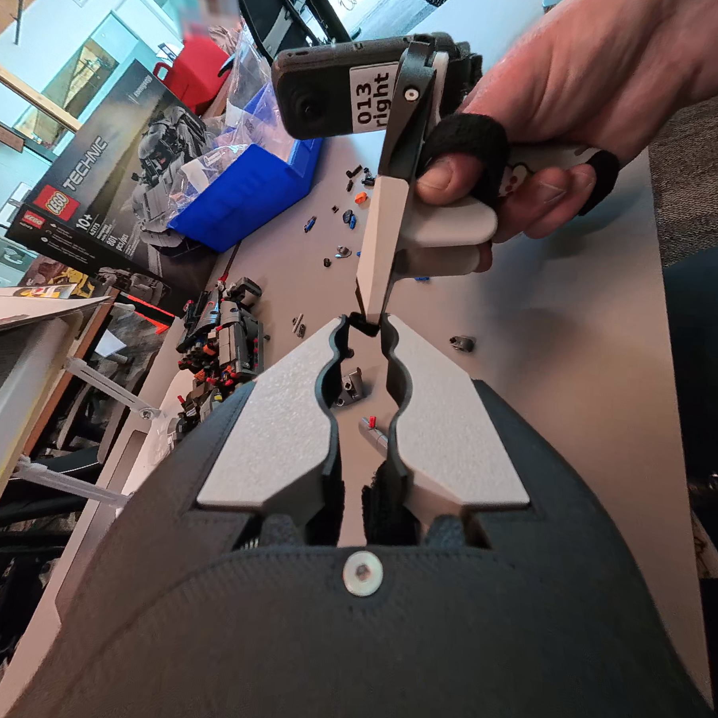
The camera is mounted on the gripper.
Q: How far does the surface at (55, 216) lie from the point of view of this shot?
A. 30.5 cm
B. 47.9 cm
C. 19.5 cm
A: B.
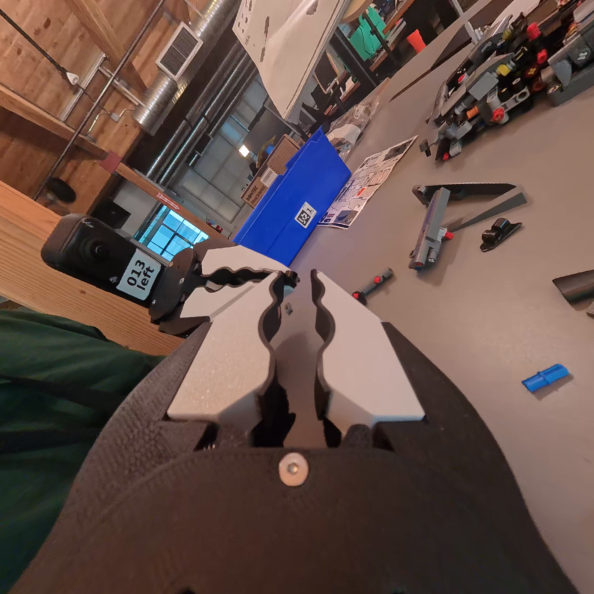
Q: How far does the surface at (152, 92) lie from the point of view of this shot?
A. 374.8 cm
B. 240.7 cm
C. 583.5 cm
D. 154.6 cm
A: A.
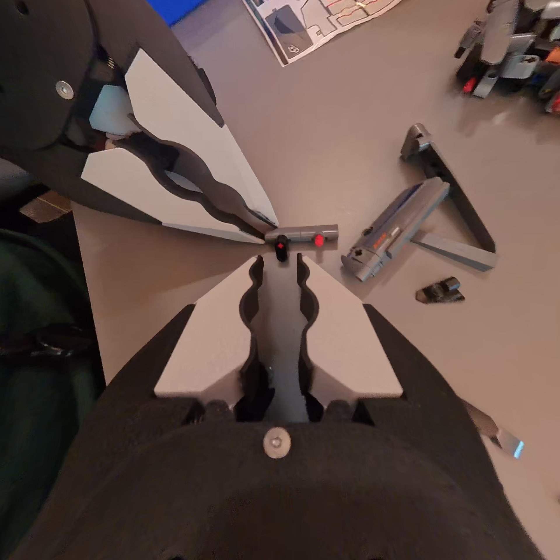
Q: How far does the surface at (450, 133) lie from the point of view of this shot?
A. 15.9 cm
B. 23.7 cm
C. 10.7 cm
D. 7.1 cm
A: A.
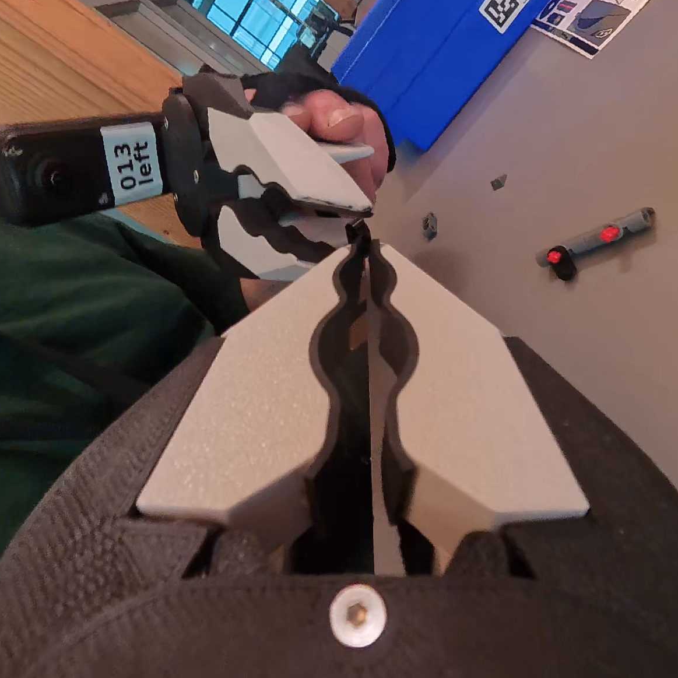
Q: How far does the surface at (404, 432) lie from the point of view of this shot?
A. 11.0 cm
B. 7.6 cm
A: B.
